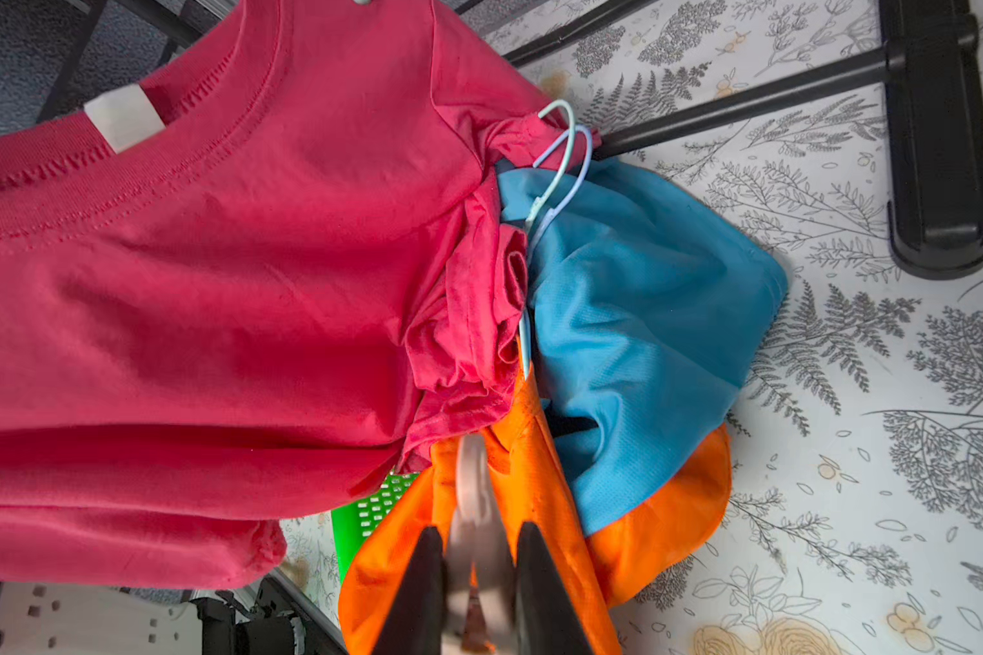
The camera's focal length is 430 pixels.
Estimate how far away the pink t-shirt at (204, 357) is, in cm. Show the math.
Physical size ≈ 30.4 cm
Edge pixels: (202, 586), (209, 33)
Apparent size = √((209 - 202)² + (586 - 33)²) = 553 px
Distance from the camera = focal length · physical size / apparent size = 430 · 30.4 / 553 = 23.6 cm
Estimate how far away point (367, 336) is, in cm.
31.1
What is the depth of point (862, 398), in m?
0.242
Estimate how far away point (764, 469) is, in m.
0.261
